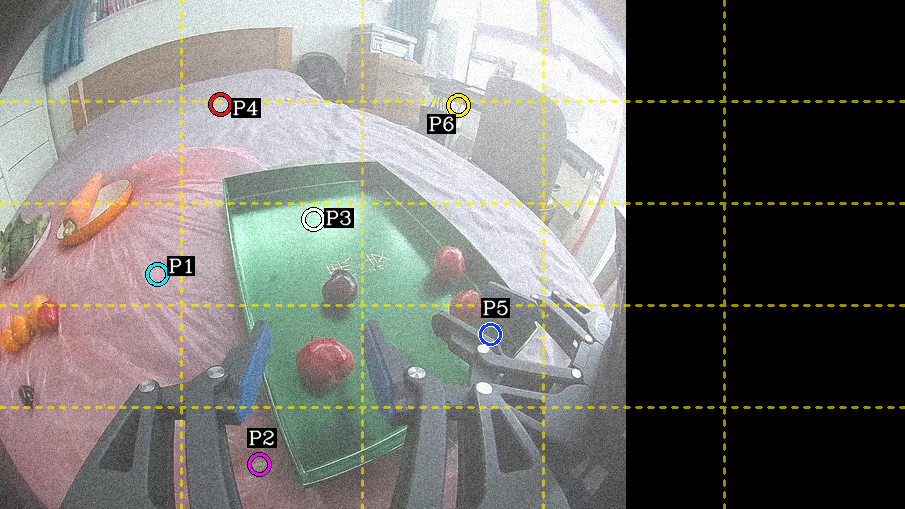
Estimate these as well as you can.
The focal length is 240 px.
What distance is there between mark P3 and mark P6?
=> Around 70.3 inches
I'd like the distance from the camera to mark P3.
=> Around 10.3 inches
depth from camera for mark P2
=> Around 4.1 inches
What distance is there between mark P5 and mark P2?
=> Around 8.3 inches
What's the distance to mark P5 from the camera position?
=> Around 6.7 inches
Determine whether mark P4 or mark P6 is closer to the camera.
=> Mark P4
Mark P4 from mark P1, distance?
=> Around 35.8 inches
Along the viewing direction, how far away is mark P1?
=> Around 7.5 inches
